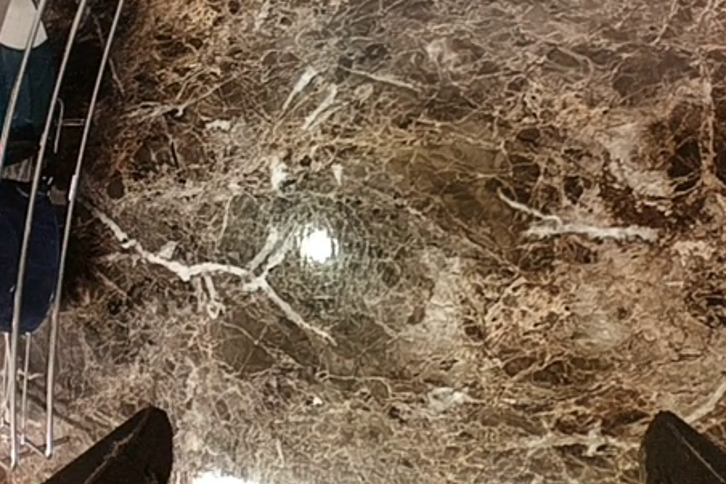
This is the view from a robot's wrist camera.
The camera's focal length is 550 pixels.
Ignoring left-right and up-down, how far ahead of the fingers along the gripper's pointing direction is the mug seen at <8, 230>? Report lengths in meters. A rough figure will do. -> around 0.14 meters
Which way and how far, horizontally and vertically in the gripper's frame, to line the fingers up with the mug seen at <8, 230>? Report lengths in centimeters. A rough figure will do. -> left: 21 centimeters / down: 4 centimeters
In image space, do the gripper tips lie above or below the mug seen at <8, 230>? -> below
